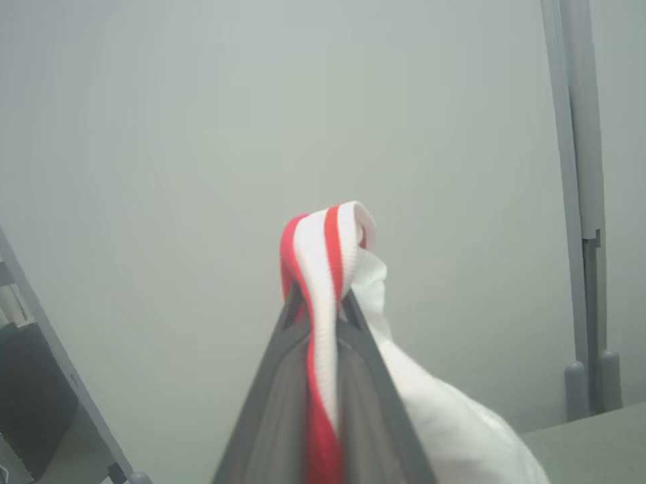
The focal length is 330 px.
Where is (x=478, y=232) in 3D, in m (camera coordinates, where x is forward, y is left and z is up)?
(0.463, -0.218, 0.014)

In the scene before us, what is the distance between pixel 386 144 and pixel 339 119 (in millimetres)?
67

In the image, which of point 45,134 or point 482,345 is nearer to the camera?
point 45,134

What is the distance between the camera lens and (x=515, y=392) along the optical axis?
1.739 ft

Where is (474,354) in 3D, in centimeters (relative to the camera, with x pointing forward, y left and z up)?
(50.7, -23.9, -17.8)

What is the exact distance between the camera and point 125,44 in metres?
0.379

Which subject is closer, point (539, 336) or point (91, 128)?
point (91, 128)

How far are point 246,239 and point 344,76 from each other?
23.7 cm

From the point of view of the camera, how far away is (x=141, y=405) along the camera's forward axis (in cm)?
48.7

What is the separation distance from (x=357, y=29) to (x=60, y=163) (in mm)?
396

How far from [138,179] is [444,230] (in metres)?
0.407

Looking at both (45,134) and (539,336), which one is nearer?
(45,134)

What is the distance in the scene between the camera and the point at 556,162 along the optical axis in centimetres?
45.1

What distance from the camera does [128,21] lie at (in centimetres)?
37.3

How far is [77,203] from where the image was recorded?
414 millimetres

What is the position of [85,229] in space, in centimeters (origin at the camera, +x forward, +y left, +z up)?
(42.2, 30.8, 1.6)

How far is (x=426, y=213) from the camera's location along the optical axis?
1.487 feet

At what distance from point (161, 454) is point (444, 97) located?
0.688m

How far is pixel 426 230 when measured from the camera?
0.460 metres

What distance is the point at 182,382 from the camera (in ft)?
1.582

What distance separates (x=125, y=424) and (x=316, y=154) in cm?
50.3
